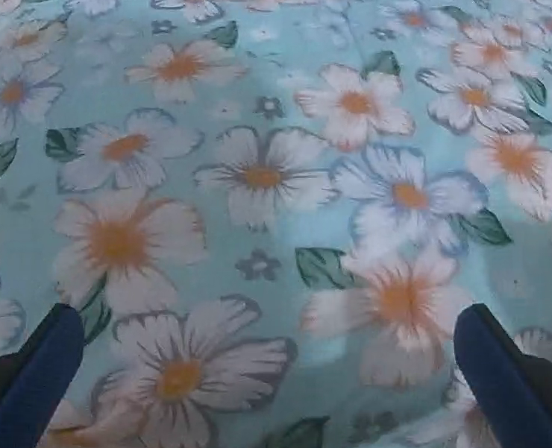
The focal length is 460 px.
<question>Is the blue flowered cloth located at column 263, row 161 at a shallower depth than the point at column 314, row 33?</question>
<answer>yep</answer>
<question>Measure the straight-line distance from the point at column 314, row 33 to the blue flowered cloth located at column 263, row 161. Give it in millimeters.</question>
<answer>The point at column 314, row 33 and the blue flowered cloth located at column 263, row 161 sit about 124 mm from each other.</answer>
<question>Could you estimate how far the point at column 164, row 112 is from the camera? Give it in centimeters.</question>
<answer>The distance from the camera to the point at column 164, row 112 is 23.4 cm.</answer>
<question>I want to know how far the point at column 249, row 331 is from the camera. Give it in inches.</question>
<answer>The point at column 249, row 331 is at a depth of 6.5 in.</answer>
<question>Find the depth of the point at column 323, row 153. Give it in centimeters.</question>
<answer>The distance from the camera to the point at column 323, row 153 is 22.1 cm.</answer>
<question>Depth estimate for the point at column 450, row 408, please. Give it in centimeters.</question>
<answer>The point at column 450, row 408 appears at a camera distance of 15.2 cm.</answer>
